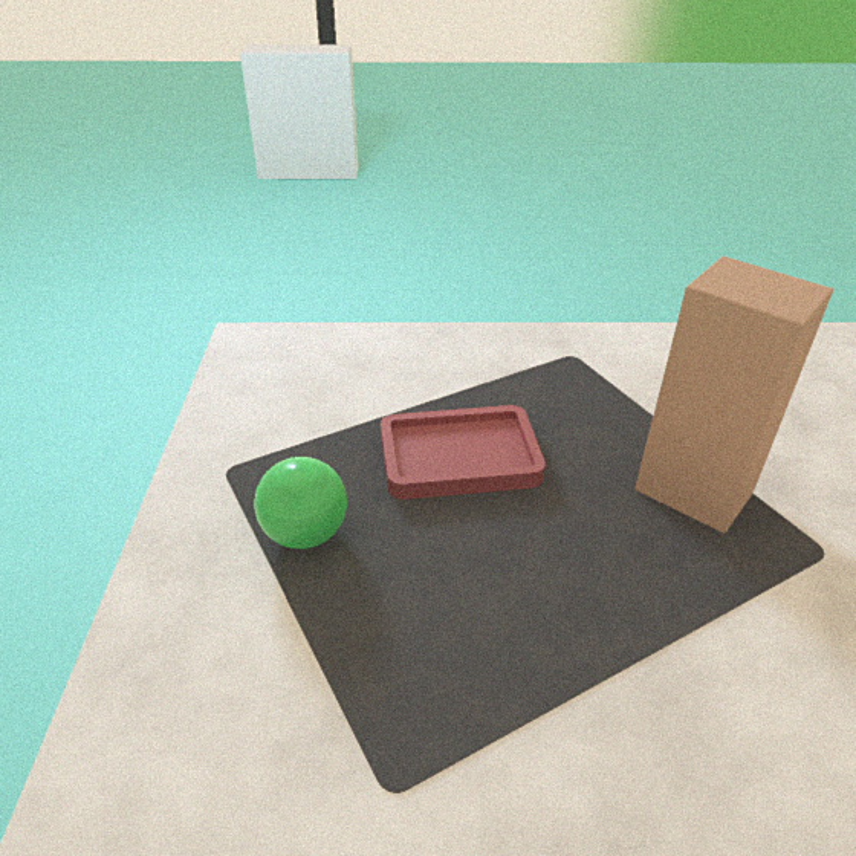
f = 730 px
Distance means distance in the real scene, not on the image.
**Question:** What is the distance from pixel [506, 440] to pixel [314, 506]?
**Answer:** about 19.8 centimeters

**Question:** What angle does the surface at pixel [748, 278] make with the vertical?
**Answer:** about 90 deg

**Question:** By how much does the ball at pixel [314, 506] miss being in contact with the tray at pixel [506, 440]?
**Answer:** about 4.5 centimeters

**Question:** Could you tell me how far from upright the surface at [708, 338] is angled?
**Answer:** about 0 deg

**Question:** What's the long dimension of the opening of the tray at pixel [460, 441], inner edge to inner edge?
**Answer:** about 11.2 centimeters

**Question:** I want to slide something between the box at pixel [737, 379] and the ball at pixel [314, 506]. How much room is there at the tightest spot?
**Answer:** about 23.3 centimeters

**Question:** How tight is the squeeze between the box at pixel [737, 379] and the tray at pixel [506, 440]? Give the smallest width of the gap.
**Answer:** about 7.4 centimeters

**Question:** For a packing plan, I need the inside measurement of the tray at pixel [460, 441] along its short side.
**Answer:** about 7.4 centimeters

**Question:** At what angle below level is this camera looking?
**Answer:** about 39 deg

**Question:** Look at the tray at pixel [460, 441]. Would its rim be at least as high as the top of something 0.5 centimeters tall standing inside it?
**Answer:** yep

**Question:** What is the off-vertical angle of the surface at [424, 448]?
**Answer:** about 90 deg

